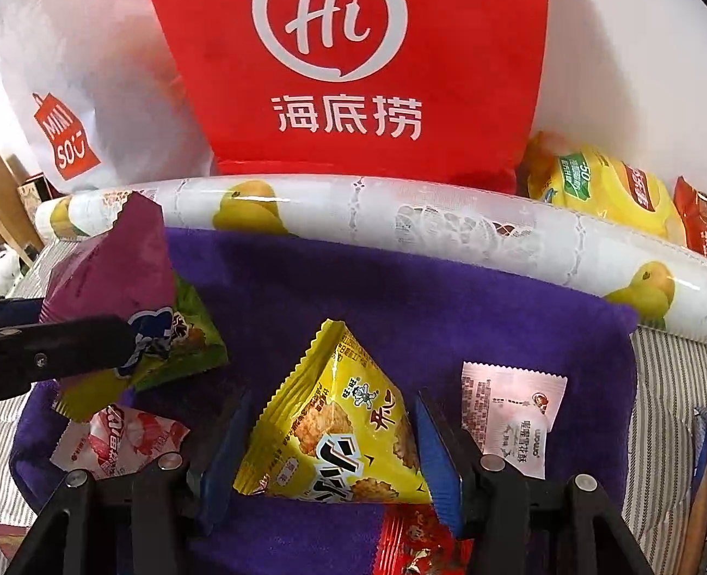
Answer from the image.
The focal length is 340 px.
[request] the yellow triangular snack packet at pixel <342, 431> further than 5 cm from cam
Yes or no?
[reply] yes
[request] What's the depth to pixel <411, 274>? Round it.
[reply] 18 cm
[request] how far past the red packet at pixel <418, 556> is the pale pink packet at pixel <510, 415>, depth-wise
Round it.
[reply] 3 cm
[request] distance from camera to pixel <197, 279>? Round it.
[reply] 21 cm
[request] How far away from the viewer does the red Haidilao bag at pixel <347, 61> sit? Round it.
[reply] 15 cm
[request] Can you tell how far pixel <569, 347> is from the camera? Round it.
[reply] 15 cm
